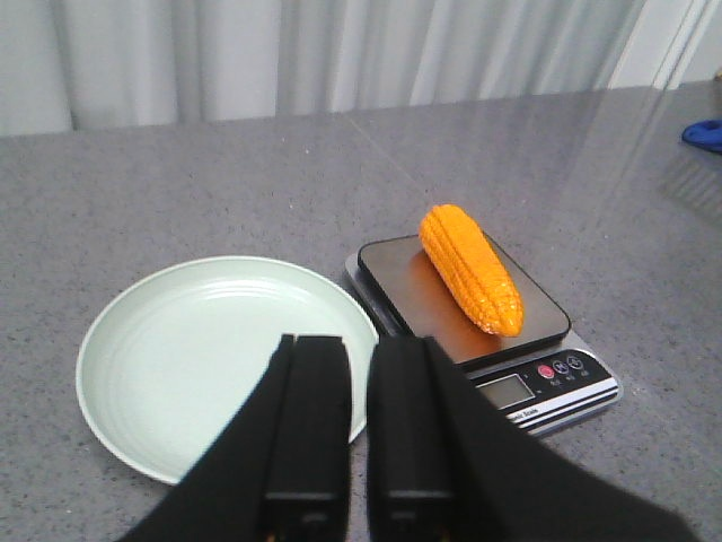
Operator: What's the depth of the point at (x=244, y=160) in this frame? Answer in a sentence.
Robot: The camera sees the point at (x=244, y=160) at a depth of 24.9 inches.
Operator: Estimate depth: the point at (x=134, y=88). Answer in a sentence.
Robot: Along the camera's viewing axis, the point at (x=134, y=88) is 24.9 inches out.
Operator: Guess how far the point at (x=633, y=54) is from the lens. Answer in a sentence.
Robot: The camera is separated from the point at (x=633, y=54) by 40.7 inches.
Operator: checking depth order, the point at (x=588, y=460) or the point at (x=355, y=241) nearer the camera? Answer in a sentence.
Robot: Depth-wise, of the point at (x=588, y=460) and the point at (x=355, y=241), the nearer is the point at (x=588, y=460).
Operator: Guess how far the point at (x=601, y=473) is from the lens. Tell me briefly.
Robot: The depth of the point at (x=601, y=473) is 14.6 inches.
